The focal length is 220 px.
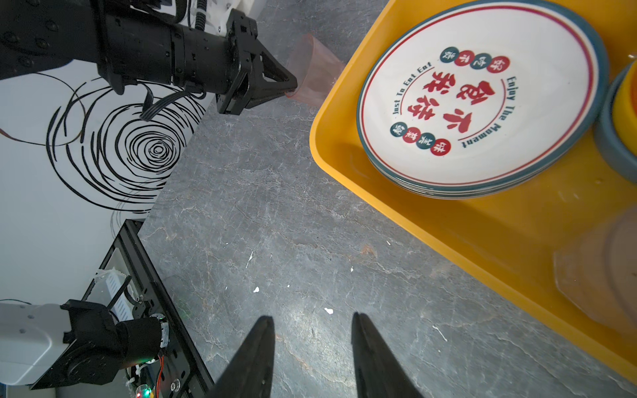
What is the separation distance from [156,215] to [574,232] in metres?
0.658

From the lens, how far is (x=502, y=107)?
212 millimetres

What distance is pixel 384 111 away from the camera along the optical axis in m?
0.270

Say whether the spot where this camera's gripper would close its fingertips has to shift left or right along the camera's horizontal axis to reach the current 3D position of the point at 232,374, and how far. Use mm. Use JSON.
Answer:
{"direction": "left", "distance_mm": 21}

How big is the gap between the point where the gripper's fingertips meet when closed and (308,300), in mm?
205

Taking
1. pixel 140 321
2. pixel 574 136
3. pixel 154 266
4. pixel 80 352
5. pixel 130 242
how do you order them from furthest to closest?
pixel 130 242 → pixel 154 266 → pixel 140 321 → pixel 80 352 → pixel 574 136

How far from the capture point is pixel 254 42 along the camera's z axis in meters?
0.245

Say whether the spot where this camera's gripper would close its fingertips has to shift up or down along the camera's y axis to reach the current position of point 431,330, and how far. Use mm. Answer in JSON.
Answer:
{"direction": "down", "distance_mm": 71}

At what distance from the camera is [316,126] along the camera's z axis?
25.9cm

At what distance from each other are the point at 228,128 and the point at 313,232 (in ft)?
0.970

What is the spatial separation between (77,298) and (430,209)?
0.820 meters

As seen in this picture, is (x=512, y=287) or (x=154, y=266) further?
(x=154, y=266)

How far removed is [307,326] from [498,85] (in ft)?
1.054

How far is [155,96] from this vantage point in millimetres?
501

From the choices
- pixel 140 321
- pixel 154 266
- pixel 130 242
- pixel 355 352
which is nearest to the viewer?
pixel 355 352

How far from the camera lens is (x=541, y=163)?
0.173 m

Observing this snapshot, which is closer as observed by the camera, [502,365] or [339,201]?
[502,365]

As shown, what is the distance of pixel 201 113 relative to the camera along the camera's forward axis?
0.586 meters

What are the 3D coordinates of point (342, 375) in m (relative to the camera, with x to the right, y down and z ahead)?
(0.035, 0.184, 0.245)

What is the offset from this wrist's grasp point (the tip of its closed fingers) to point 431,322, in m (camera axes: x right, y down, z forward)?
(0.120, 0.065, 0.126)

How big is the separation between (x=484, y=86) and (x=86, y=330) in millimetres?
538

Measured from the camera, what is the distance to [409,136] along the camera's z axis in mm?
249

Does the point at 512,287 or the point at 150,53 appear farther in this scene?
the point at 150,53

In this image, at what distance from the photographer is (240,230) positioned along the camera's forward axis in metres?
0.373

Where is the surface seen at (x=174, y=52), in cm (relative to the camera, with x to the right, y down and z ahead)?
(-13.4, -13.3, 21.8)

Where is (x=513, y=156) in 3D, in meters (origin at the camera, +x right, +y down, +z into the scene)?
(0.173, -0.033, 0.190)

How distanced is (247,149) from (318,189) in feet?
0.580
